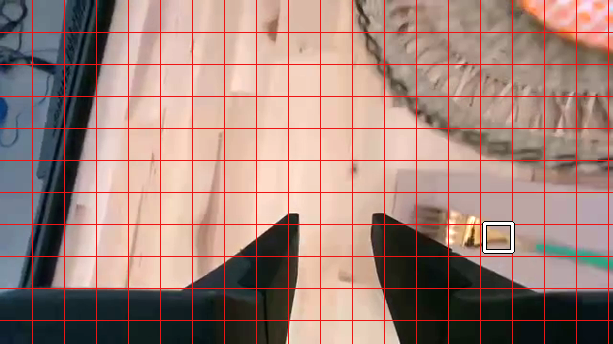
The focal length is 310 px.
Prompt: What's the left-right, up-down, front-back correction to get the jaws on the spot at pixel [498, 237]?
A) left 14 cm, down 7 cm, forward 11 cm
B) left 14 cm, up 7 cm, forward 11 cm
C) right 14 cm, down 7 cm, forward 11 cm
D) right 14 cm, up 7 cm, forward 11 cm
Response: C)

